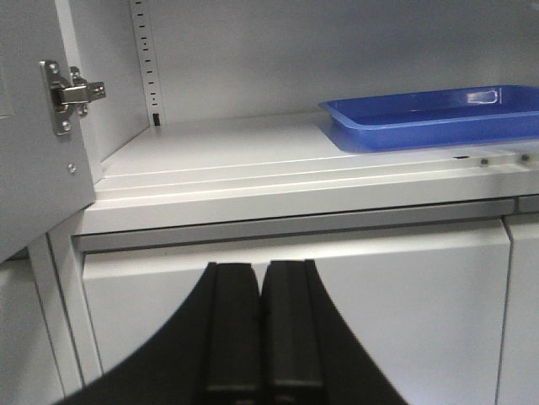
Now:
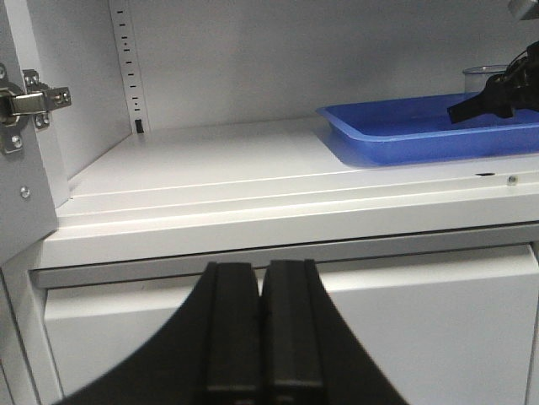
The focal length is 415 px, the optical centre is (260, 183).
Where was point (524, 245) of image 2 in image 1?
[496, 218]
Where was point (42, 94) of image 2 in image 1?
[85, 86]
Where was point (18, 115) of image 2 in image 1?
[66, 104]
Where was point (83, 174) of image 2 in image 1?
[110, 160]
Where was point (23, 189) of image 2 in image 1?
[70, 165]
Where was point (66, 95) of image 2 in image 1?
[102, 89]
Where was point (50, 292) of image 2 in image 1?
[87, 255]
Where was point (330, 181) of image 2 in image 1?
[328, 164]
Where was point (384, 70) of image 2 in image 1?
[383, 68]
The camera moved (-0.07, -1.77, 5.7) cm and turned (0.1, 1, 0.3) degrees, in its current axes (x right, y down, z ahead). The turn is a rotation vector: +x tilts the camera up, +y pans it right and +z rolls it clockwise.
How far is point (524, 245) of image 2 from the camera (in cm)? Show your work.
Same point in image 1: (496, 218)
Lens distortion: small
Without the rotation = (496, 218) rotated by (-0.1, -1, -0.3) degrees = (487, 217)
Disparity in x = 487 - 524 = -37 px
Pixels from centre = 487 - 260 = 227 px
Depth = (focal length * move right - pixels from centre * move ahead) / disparity = (415 * (-0.07) - 227 * 5.7) / (-37) = (-29.05 - 1293.9) / (-37) = -1322.95 / (-37) = 35.8 cm
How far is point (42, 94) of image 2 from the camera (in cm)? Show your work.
Same point in image 1: (85, 86)
Lens distortion: small
Without the rotation = (85, 86) rotated by (-0.1, -1, -0.3) degrees = (76, 87)
Disparity in x = 76 - 42 = 34 px
Pixels from centre = 76 - 260 = -184 px
Depth = (focal length * move right - pixels from centre * move ahead) / disparity = (415 * (-0.07) - (-184) * 5.7) / 34 = (-29.05 - (-1048.8)) / 34 = 1019.75 / 34 = 30.0 cm
